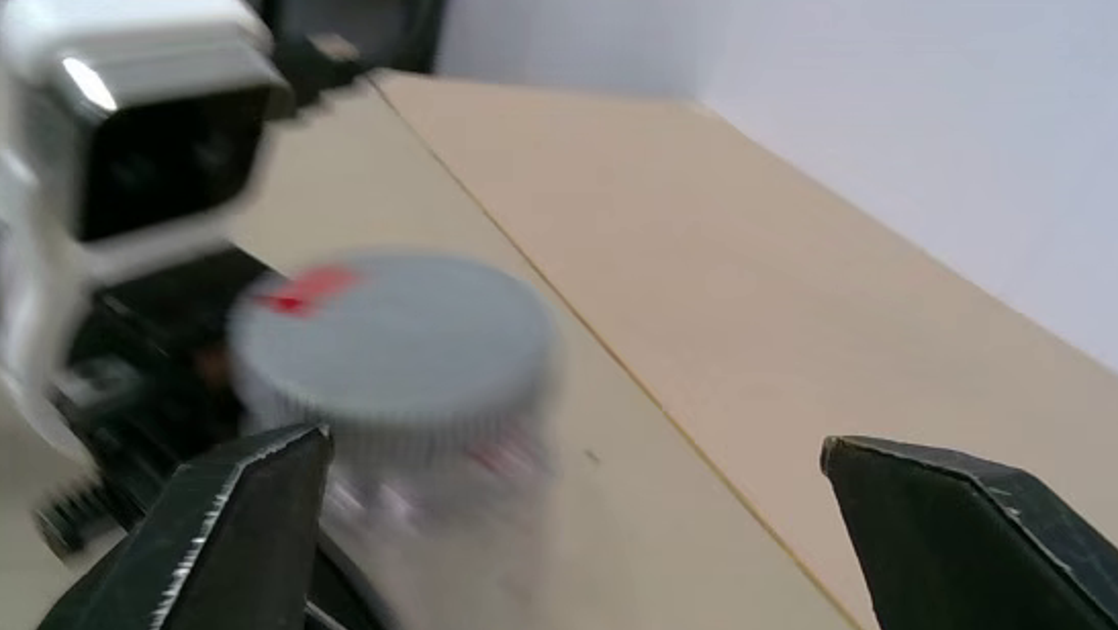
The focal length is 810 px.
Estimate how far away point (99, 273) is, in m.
0.166
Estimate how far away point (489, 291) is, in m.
0.147
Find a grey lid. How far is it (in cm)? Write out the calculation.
Location: (415, 352)
Edges: (231, 355), (550, 355)
Size in the image = 550 − 231 = 319 px
Actual size ≈ 4.9 cm
Distance from the camera = focal length × actual size / size in the image = 810 × 4.9 / 319 = 12.4 cm
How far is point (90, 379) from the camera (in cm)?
16.4
